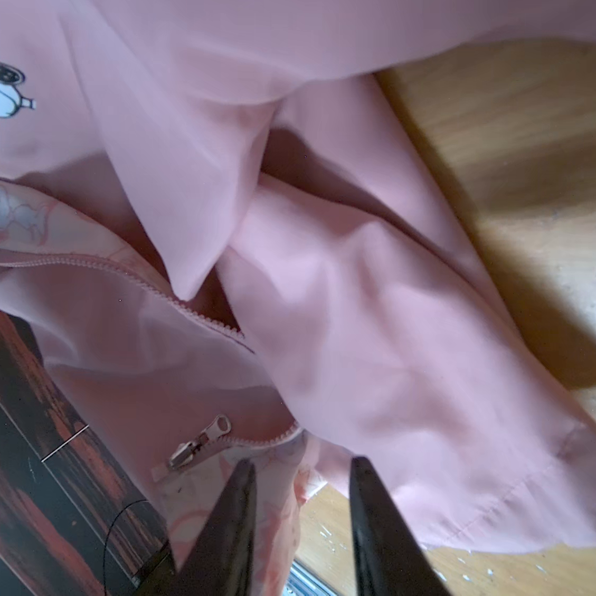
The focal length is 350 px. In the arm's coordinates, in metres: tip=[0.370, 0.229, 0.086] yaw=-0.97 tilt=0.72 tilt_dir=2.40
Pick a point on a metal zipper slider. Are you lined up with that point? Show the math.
Metal zipper slider: at (199, 444)
Where the gripper would land if lowered straight down: (389, 356)
Error right in the picture ~ -0.086 m
Error up in the picture ~ -0.101 m
Picture right, in the arm's axes = (cos(yaw), sin(yaw)) = (cos(-0.97), sin(-0.97)) = (0.565, -0.825)
Picture up, in the arm's axes = (-sin(yaw), cos(yaw)) = (0.825, 0.565)
Move = error right * picture right + error up * picture up = -0.086 * (0.565, -0.825) + (-0.101) * (0.825, 0.565) = (-0.132, 0.014) m
Goal = tip + move = (0.370, 0.229) + (-0.132, 0.014) = (0.238, 0.243) m
Distance to move = sqrt((-0.132)**2 + 0.014**2) = 0.133 m
Lined up (within 0.02 m)? 0.133 >= 0.02, so no
